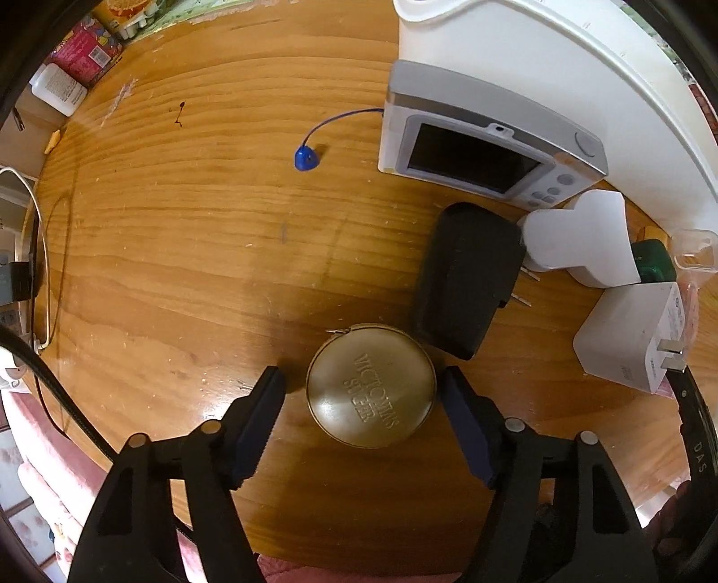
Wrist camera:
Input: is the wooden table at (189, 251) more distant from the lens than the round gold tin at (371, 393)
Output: yes
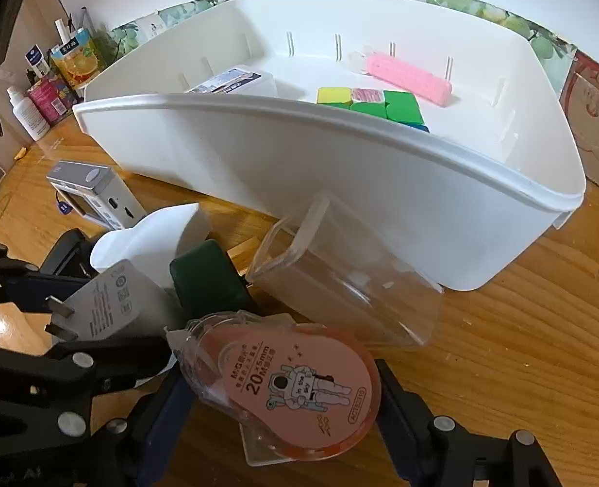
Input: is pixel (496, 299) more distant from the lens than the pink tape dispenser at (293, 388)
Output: yes
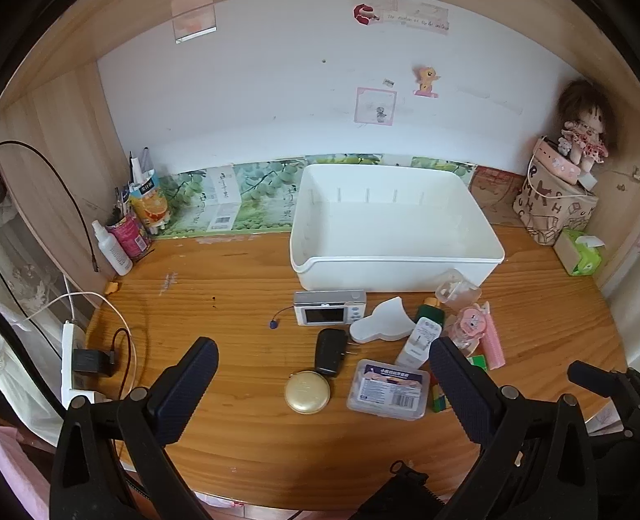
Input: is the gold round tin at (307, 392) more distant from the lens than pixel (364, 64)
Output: no
